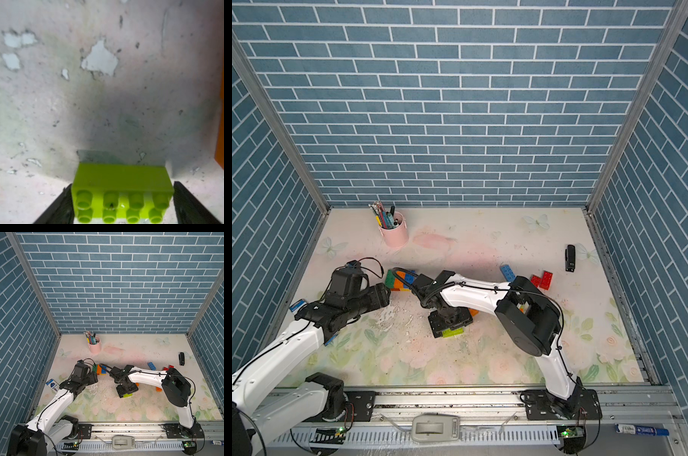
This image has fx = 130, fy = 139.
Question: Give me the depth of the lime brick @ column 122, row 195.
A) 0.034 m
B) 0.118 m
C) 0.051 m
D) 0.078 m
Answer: D

